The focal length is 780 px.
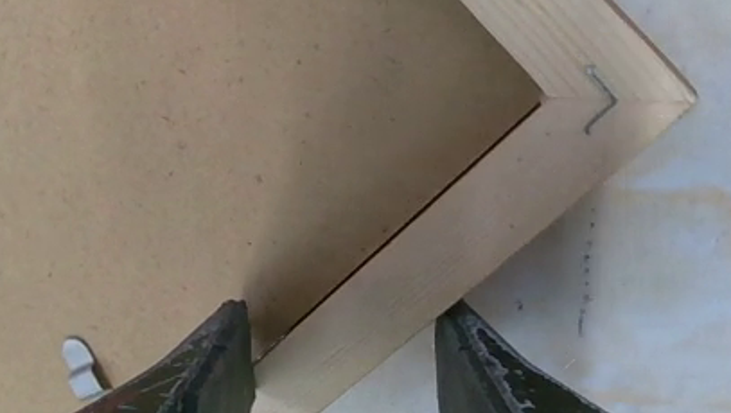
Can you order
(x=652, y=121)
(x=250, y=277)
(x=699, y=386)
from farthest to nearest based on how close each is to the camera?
(x=250, y=277) → (x=699, y=386) → (x=652, y=121)

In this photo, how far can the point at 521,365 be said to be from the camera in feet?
0.355

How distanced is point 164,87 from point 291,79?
27 millimetres

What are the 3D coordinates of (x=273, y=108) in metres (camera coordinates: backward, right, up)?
(-0.142, -0.017, 0.018)

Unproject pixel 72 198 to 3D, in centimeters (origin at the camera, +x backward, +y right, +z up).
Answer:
(-16.2, -6.1, 0.2)

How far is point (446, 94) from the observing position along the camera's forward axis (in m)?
0.130

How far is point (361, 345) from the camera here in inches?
5.52

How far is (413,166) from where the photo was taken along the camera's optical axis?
0.444ft

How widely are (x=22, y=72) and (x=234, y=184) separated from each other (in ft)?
0.168

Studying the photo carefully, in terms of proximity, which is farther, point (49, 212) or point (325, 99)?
point (49, 212)

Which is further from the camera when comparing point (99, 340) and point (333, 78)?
point (99, 340)

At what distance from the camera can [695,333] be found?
13.0 cm

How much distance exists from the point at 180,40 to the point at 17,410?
0.101m

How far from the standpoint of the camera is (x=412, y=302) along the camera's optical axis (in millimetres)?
135

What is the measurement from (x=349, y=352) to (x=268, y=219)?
0.029 metres

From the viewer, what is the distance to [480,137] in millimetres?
129

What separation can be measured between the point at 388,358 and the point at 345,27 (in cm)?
6.2

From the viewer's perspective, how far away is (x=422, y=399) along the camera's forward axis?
0.149 meters

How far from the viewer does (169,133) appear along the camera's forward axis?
0.495 ft

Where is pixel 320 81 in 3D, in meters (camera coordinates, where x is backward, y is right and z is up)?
(-0.138, -0.008, 0.022)

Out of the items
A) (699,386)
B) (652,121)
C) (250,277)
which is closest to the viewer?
(652,121)

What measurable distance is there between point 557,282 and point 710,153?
33 millimetres

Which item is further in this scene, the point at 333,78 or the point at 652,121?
the point at 333,78
